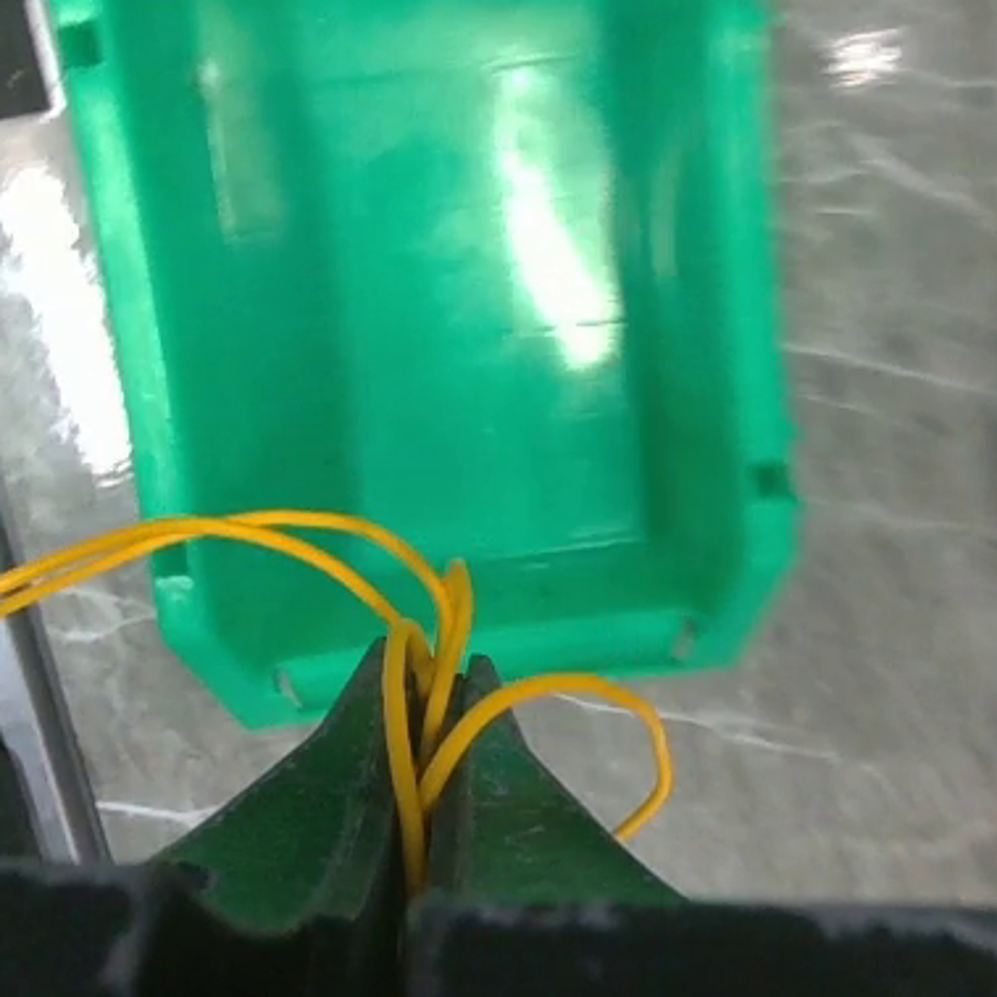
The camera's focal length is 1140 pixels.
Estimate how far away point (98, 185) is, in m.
0.192
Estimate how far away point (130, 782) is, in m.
0.305
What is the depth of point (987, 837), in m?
0.327
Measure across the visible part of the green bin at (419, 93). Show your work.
Actual size ≈ 11.7 cm
Edges: (112, 300), (771, 258)
Size in pixels = √((771 − 112)² + (300 − 258)²) = 660 px
